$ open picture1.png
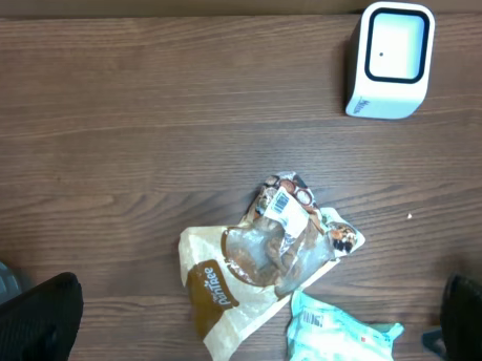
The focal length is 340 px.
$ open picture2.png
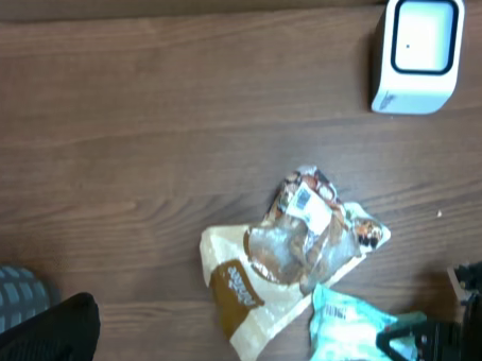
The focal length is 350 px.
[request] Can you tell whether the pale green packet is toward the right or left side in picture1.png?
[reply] Right.
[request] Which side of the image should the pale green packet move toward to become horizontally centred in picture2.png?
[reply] Left.
